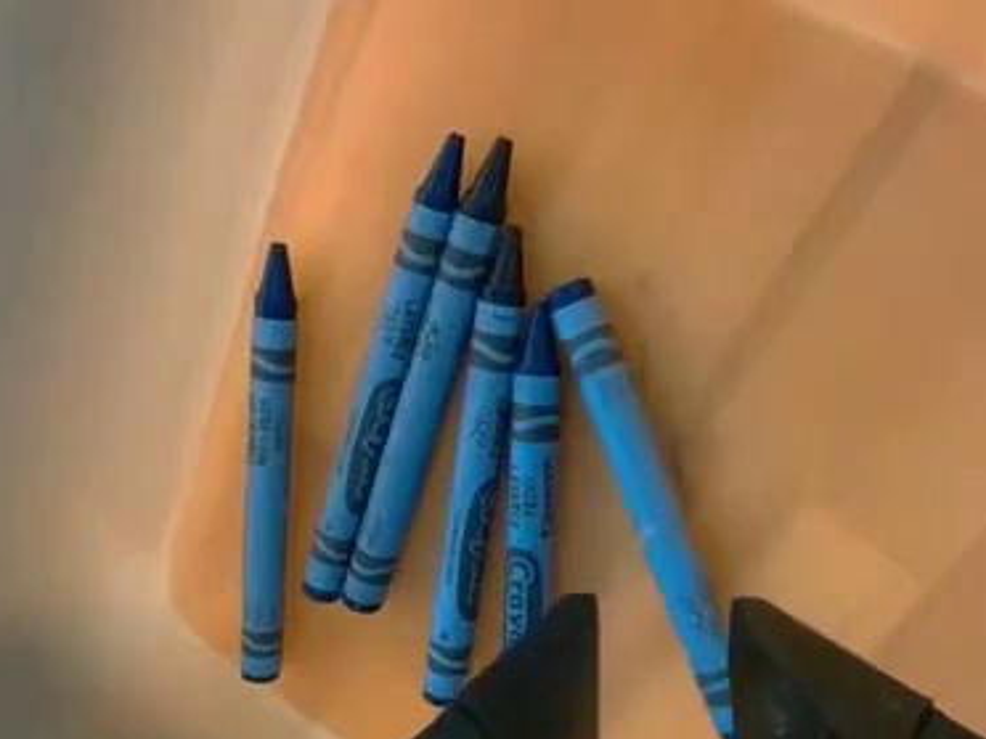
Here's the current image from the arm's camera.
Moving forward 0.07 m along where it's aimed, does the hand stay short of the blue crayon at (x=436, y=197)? no
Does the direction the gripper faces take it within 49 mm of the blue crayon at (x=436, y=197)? no
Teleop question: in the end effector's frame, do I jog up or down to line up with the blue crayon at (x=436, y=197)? up
